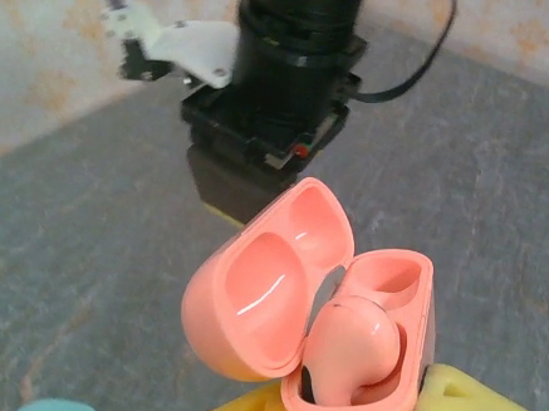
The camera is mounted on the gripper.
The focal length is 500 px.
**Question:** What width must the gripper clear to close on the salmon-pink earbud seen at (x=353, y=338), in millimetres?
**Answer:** ~15 millimetres

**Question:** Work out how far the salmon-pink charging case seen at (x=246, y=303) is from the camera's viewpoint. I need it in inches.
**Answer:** ~3.1 inches

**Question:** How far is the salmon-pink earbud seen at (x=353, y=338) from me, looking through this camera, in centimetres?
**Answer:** ~7.3 centimetres

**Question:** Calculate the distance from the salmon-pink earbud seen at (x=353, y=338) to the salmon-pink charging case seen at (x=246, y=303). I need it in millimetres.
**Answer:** ~18 millimetres

